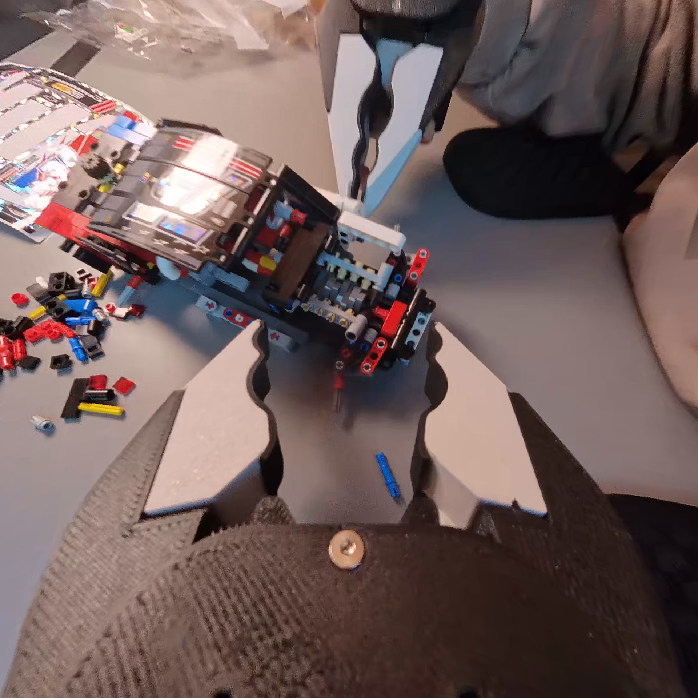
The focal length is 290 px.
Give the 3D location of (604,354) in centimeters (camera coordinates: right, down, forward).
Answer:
(19.4, 0.4, 22.2)

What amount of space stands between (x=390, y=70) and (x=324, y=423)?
236 millimetres

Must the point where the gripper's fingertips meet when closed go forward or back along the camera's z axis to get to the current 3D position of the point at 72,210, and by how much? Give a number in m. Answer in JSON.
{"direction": "forward", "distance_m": 0.019}

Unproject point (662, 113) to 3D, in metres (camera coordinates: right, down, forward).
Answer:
(0.291, -0.218, 0.272)

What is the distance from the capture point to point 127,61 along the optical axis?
349mm

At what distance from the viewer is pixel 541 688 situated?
1.46 inches

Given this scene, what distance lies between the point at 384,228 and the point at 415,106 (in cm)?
8.4

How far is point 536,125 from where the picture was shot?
0.324 meters

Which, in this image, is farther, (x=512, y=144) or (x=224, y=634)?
(x=512, y=144)

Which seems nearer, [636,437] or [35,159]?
[636,437]

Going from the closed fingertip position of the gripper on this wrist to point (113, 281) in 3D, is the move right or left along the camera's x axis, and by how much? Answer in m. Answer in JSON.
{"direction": "left", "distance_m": 0.171}

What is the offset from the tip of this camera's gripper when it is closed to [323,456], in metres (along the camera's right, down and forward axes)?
(-0.015, 0.078, 0.021)

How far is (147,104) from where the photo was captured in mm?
313

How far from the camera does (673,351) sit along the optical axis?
217 millimetres

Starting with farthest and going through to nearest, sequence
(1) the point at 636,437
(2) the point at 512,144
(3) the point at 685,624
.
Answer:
(2) the point at 512,144 > (1) the point at 636,437 > (3) the point at 685,624

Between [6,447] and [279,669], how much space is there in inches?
8.52

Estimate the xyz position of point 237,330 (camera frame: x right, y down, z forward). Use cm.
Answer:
(-7.8, -1.3, 20.5)

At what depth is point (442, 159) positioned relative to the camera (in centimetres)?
31.8

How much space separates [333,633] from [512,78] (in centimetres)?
37.4

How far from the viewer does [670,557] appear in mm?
147

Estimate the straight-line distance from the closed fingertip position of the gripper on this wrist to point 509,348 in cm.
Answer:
13.7

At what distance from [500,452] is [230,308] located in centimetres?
17.4

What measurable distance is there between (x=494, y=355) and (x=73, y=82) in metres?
0.458

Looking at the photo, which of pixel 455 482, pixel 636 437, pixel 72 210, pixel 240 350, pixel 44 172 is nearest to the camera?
pixel 455 482

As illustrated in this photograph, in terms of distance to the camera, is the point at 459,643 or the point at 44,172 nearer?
the point at 459,643

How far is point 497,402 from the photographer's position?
0.282 feet

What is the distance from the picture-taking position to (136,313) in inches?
7.85
